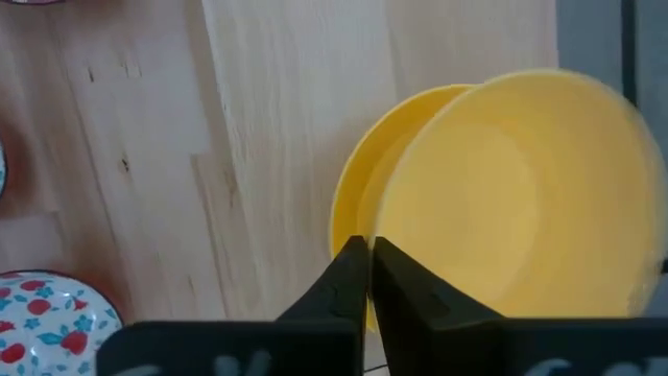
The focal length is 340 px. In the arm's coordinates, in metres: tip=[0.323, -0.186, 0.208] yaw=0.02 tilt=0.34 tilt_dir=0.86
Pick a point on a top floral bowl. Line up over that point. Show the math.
Top floral bowl: at (58, 318)
Spot straight below the gripper: (324, 210)
Error right in the image ≈ -0.199 m
Error up in the image ≈ -0.107 m
Image right, in the arm's axes = (cos(yaw), sin(yaw)) = (cos(0.02), sin(0.02)) = (1.000, 0.020)
Image up, in the arm's axes = (-sin(yaw), cos(yaw)) = (-0.020, 1.000)
Move = error right · image right + error up · image up = -0.199 · (1.000, 0.020) + (-0.107) · (-0.020, 1.000) = (-0.197, -0.111) m
Target = tip + move = (0.323, -0.186) + (-0.197, -0.111) = (0.126, -0.297) m
Length of the move = √((-0.197)² + (-0.111)²) = 0.226 m
Lined up before moving (within 0.02 m)? 0.226 ≥ 0.02, so no
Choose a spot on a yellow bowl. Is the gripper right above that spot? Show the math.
Yellow bowl: at (523, 204)
Spot straight below the gripper: (324, 210)
Error right in the image ≈ 0.080 m
Error up in the image ≈ 0.008 m
Image right, in the arm's axes = (cos(yaw), sin(yaw)) = (cos(0.02), sin(0.02)) = (1.000, 0.020)
Image up, in the arm's axes = (-sin(yaw), cos(yaw)) = (-0.020, 1.000)
Move = error right · image right + error up · image up = 0.080 · (1.000, 0.020) + 0.008 · (-0.020, 1.000) = (0.080, 0.010) m
Target = tip + move = (0.323, -0.186) + (0.080, 0.010) = (0.403, -0.176) m
Length of the move = √(0.080² + 0.010²) = 0.081 m
Lined up (within 0.02 m)? 0.081 ≥ 0.02, so no
